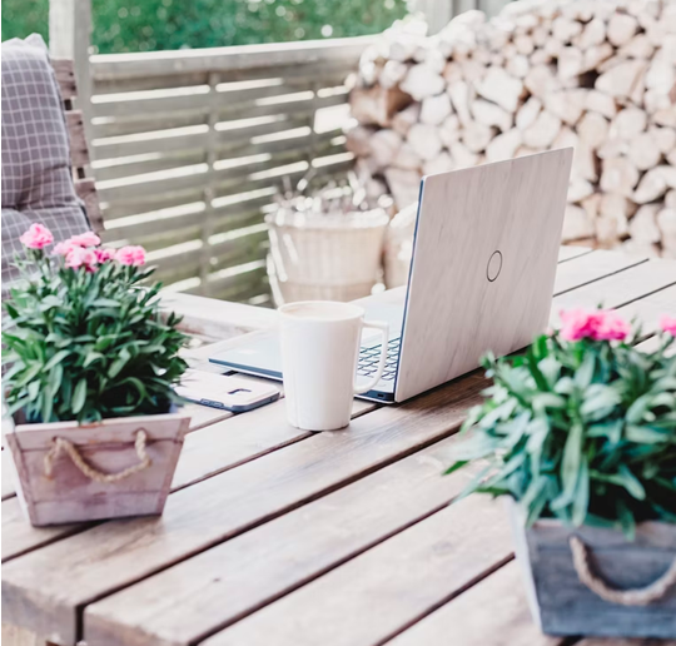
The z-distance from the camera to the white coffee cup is 1.57 metres.
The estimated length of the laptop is 0.36 metres.
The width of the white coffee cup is 0.09 metres.
